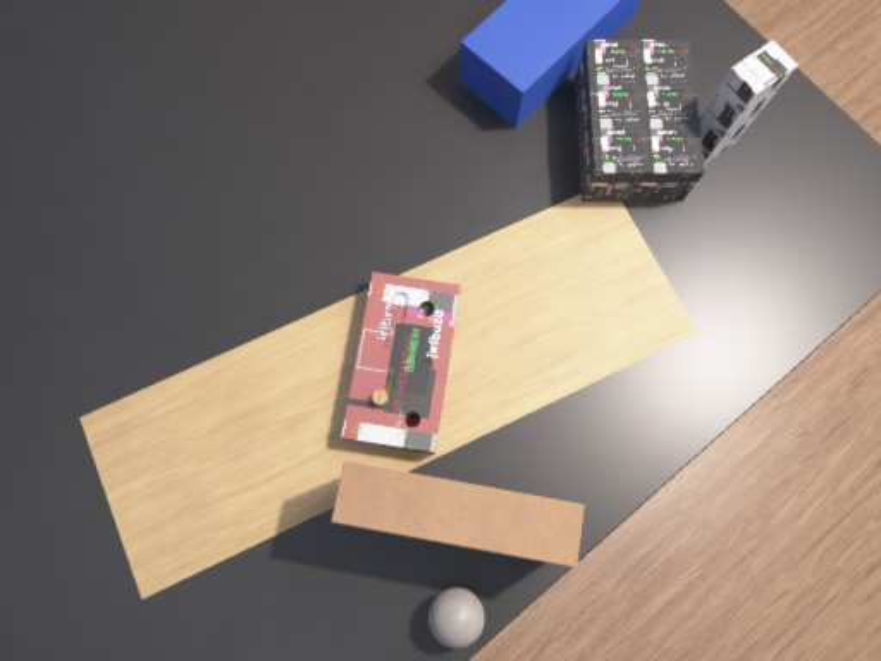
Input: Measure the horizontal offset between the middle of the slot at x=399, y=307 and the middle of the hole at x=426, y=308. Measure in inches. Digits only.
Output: 1.2
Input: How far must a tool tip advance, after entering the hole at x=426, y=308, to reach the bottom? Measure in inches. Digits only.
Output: 0.8
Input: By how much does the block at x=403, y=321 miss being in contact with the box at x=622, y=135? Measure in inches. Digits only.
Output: 7.5
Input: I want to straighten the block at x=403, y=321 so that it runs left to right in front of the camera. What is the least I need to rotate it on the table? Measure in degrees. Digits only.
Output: 81
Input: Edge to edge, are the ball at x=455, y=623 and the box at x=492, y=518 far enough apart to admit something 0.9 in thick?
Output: Yes.
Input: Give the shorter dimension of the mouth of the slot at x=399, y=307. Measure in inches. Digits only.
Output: 0.7
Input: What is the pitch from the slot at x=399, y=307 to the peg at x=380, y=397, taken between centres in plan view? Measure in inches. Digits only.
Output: 4.1
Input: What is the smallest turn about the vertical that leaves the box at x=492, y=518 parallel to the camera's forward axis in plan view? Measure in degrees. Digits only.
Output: 80
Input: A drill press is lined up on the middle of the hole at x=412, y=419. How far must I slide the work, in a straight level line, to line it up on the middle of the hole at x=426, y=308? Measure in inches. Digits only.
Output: 4.9
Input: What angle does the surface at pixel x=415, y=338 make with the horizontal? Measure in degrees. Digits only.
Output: 0
